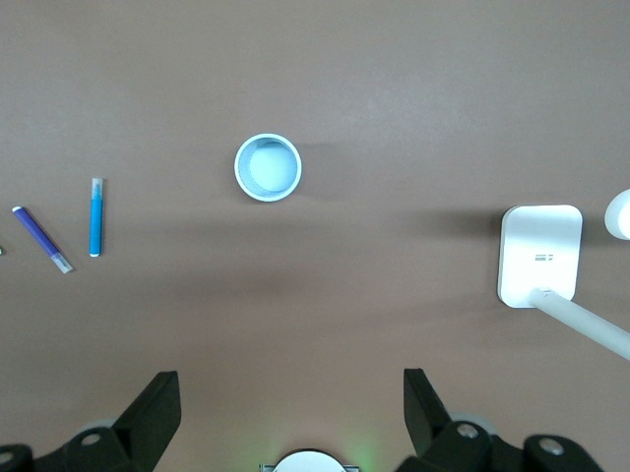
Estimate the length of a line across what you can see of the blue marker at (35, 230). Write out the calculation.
Physical span ≈ 13.2 cm
Endpoints: (15, 206), (68, 271)
Span in pixels = √((68 − 15)² + (271 − 206)²) = 84 px
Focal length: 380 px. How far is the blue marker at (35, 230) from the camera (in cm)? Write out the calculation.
Depth = focal length × physical span ÷ span in pixels = 380 × 13.2 ÷ 84 = 59.7 cm
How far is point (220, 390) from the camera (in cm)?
68.6
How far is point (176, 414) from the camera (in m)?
0.145
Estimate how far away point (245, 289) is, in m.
0.647
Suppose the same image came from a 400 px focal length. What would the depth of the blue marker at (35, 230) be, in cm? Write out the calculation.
Depth = focal length × physical span ÷ span in pixels = 400 × 13.2 ÷ 84 = 62.9 cm
